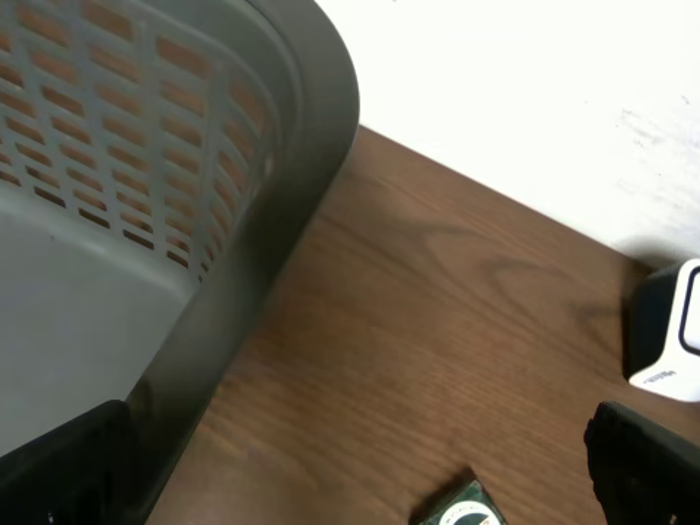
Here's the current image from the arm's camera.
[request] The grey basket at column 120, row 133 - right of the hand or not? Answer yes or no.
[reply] no
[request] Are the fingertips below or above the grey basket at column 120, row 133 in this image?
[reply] below
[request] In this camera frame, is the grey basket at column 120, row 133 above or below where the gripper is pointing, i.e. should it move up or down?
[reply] up
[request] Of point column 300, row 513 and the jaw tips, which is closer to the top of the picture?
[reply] the jaw tips
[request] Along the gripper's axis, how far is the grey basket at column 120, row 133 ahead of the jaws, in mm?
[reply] 187 millimeters
